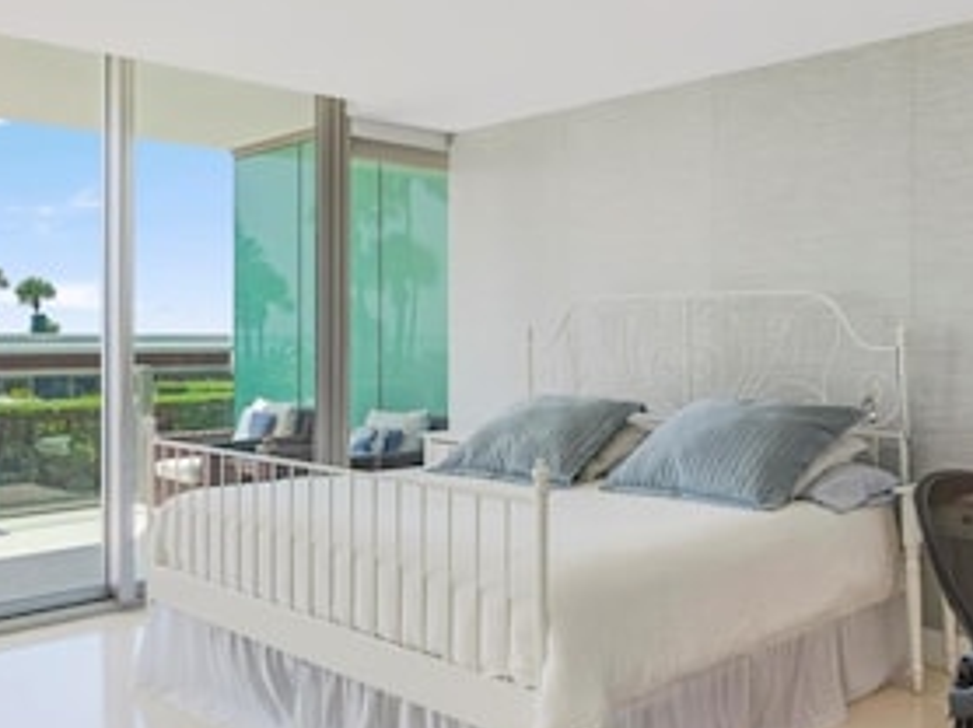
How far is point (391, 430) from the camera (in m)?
5.461
